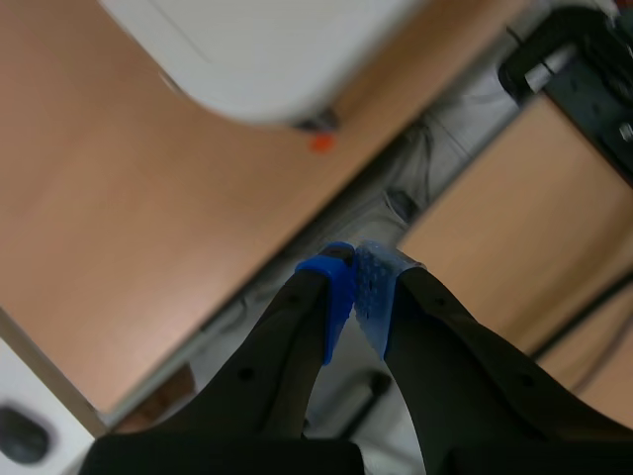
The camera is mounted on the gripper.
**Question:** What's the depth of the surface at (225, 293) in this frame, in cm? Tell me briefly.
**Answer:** Around 46.9 centimetres.

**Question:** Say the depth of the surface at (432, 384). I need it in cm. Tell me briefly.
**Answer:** That's 8.6 centimetres.

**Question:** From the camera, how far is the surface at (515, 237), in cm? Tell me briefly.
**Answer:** About 39.2 centimetres.

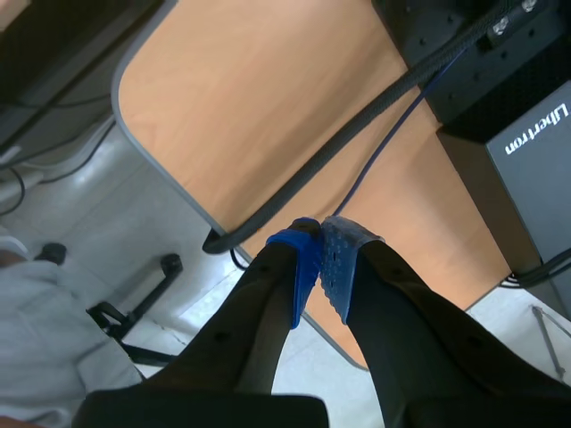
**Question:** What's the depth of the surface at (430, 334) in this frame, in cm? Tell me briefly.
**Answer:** Around 6.8 centimetres.

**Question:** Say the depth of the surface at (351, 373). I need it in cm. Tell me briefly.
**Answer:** That's 145.9 centimetres.

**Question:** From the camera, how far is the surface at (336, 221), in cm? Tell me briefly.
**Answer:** About 12.4 centimetres.

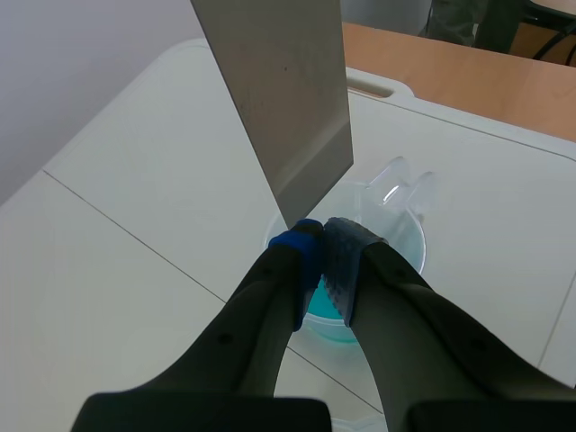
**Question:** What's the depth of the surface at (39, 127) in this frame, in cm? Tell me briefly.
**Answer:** Around 52.3 centimetres.

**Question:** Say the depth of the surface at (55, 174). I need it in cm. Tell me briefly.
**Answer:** That's 42.1 centimetres.

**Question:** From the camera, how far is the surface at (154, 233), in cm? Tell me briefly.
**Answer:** About 34.8 centimetres.

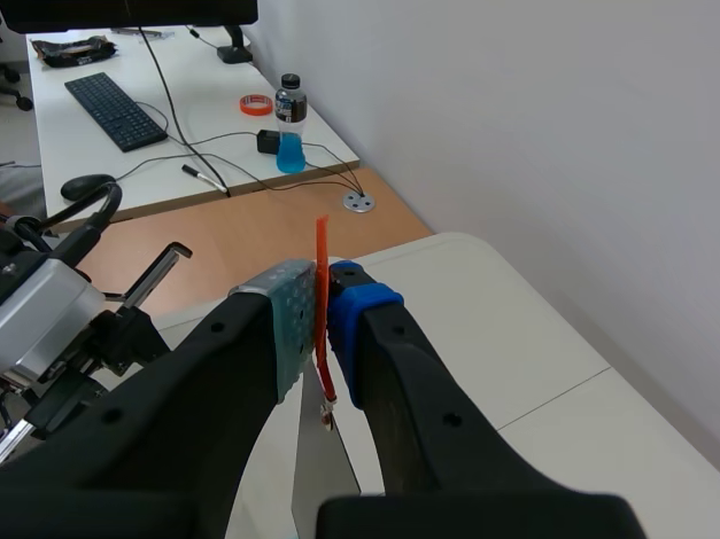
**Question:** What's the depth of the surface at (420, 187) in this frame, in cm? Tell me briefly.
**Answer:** Around 97.1 centimetres.

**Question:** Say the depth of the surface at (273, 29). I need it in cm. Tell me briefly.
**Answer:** That's 137.9 centimetres.

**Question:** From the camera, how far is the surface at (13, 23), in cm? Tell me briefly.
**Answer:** About 104.6 centimetres.

